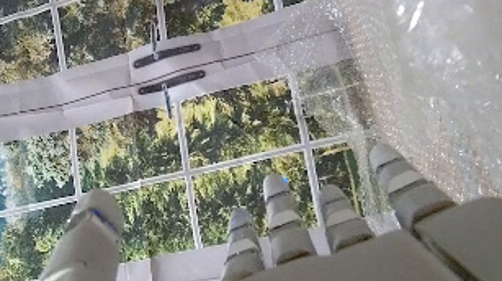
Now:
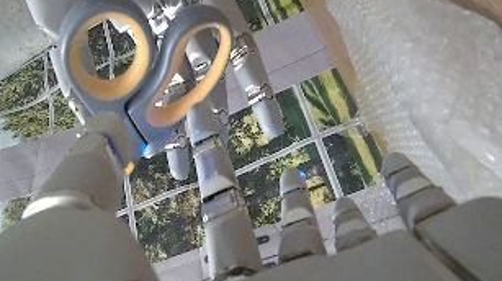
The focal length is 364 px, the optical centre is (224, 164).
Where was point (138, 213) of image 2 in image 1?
[62, 10]
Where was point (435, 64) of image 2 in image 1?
out of view
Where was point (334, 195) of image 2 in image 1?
[273, 5]
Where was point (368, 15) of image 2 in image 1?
out of view
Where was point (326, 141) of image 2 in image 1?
out of view
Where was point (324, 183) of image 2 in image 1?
out of view
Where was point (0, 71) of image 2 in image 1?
out of view
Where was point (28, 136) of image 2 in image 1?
out of view
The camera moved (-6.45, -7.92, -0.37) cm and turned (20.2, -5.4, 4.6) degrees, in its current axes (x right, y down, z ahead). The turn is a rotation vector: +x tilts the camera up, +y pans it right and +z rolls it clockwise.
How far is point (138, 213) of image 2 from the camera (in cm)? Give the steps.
Match in image 1: (62, 10)
Lens distortion: small, but non-square pixels can throw off triangulation
Depth by eye: about 74.2 cm
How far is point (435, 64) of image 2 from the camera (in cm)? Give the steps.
Match in image 1: out of view, so can't triangulate
Depth by eye: about 21.2 cm
